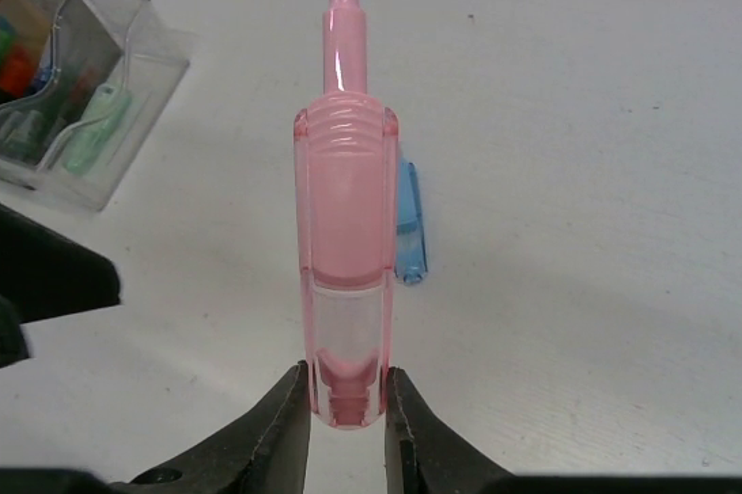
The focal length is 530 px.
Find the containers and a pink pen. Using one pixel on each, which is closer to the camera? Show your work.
Containers: at (142, 91), depth ≈ 45.6 cm
Pink pen: at (345, 261), depth ≈ 13.4 cm
Compare the depths: 13.4 < 45.6
Closer to the camera: pink pen
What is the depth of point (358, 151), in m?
0.130
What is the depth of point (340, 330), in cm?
13.8
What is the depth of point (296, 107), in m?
0.407
